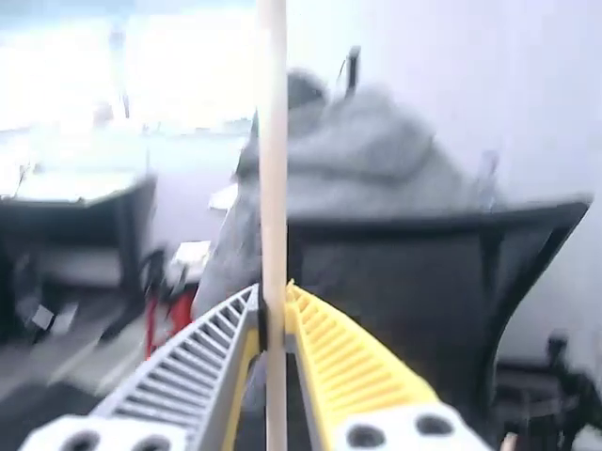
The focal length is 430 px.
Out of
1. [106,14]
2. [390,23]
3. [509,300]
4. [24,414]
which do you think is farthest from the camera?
[106,14]

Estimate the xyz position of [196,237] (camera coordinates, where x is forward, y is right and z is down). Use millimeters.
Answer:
(2076, -461, 84)

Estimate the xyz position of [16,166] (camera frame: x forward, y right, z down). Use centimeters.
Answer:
(182.0, -116.4, -22.5)

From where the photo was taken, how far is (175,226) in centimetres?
208.4

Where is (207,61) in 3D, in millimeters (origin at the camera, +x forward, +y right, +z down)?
(1876, -365, -693)

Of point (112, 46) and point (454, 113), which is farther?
point (112, 46)

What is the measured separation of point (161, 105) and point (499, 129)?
1.403m

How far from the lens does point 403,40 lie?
1435 mm

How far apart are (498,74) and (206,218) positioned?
134.2 cm

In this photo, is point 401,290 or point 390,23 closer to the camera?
point 401,290

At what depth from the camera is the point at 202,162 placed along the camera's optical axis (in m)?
1.984

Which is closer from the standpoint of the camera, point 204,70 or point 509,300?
point 509,300

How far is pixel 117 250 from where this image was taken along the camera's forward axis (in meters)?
1.852

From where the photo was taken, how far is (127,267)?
74.07 inches

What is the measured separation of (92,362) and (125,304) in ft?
1.080

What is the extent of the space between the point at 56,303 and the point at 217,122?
108.3 centimetres

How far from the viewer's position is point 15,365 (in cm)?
162.6

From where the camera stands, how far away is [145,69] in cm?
191.6

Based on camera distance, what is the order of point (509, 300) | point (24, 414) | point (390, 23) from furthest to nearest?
point (390, 23), point (509, 300), point (24, 414)

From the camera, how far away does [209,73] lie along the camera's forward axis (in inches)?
74.46

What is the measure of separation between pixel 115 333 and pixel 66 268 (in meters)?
0.363

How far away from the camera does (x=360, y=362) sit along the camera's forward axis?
96 millimetres

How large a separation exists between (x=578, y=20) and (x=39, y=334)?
2270 mm
